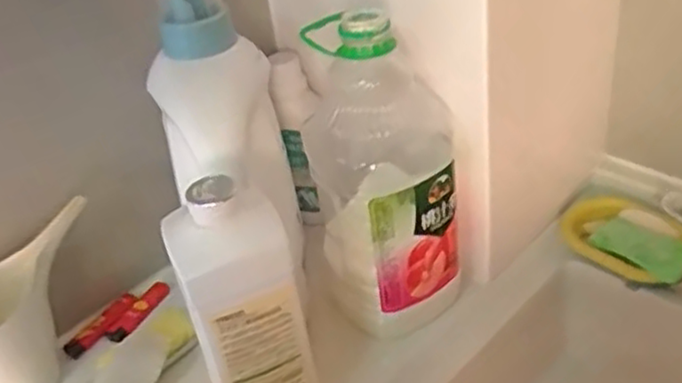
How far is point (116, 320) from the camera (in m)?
0.681
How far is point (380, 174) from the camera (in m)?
0.553
